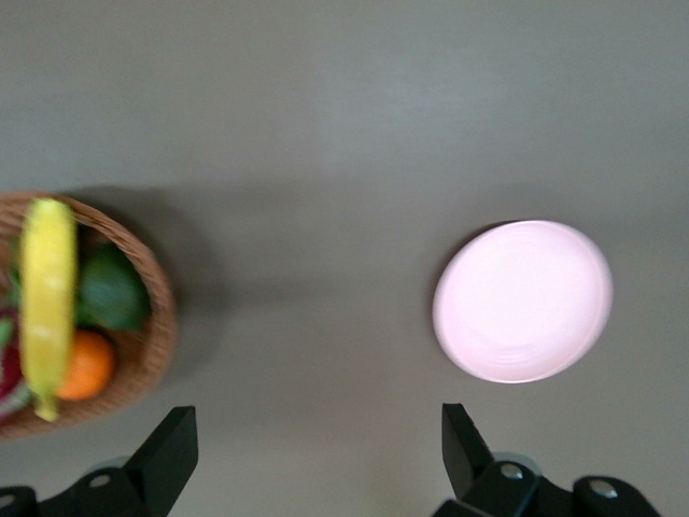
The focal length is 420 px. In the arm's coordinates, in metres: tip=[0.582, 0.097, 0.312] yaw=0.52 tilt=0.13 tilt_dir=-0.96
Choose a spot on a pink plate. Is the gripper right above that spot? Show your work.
Pink plate: pixel (522, 302)
Where the gripper would land: (330, 243)
Error right in the picture ≈ 0.224 m
Error up in the picture ≈ -0.073 m
Picture right, in the arm's axes = (cos(yaw), sin(yaw)) = (cos(0.52), sin(0.52)) = (0.868, 0.497)
Picture up, in the arm's axes = (-sin(yaw), cos(yaw)) = (-0.497, 0.868)
Move = error right × picture right + error up × picture up = 0.224 × (0.868, 0.497) + (-0.073) × (-0.497, 0.868) = (0.231, 0.048) m
New position = tip + move = (0.582, 0.097) + (0.231, 0.048) = (0.813, 0.145) m
Length of the move = √(0.231² + 0.048²) = 0.236 m
Lined up (within 0.02 m)? 0.236 ≥ 0.02, so no
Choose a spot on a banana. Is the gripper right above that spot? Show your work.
Banana: pixel (48, 266)
Where the gripper would land: (330, 243)
Error right in the picture ≈ -0.252 m
Error up in the picture ≈ 0.004 m
Picture right, in the arm's axes = (cos(yaw), sin(yaw)) = (cos(0.52), sin(0.52)) = (0.868, 0.497)
Picture up, in the arm's axes = (-sin(yaw), cos(yaw)) = (-0.497, 0.868)
Move = error right × picture right + error up × picture up = -0.252 × (0.868, 0.497) + 0.004 × (-0.497, 0.868) = (-0.221, -0.122) m
New position = tip + move = (0.582, 0.097) + (-0.221, -0.122) = (0.361, -0.025) m
Length of the move = √((-0.221)² + (-0.122)²) = 0.252 m
Lined up (within 0.02 m)? 0.252 ≥ 0.02, so no
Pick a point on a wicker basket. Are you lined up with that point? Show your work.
Wicker basket: pixel (144, 350)
Where the gripper would land: (330, 243)
Error right in the picture ≈ -0.208 m
Error up in the picture ≈ -0.109 m
Picture right, in the arm's axes = (cos(yaw), sin(yaw)) = (cos(0.52), sin(0.52)) = (0.868, 0.497)
Picture up, in the arm's axes = (-sin(yaw), cos(yaw)) = (-0.497, 0.868)
Move = error right × picture right + error up × picture up = -0.208 × (0.868, 0.497) + (-0.109) × (-0.497, 0.868) = (-0.126, -0.198) m
New position = tip + move = (0.582, 0.097) + (-0.126, -0.198) = (0.456, -0.101) m
Length of the move = √((-0.126)² + (-0.198)²) = 0.235 m
Lined up (within 0.02 m)? 0.235 ≥ 0.02, so no
